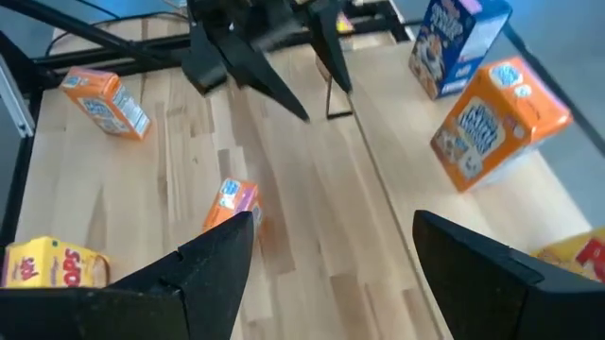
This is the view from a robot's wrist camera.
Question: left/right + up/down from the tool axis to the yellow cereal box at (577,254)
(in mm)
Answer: right 210 / down 97

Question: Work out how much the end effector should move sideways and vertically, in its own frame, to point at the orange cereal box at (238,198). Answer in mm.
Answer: left 94 / down 102

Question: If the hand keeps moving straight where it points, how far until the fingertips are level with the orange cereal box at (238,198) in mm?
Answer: 230

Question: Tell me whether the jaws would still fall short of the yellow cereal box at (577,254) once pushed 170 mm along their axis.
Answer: Nope.

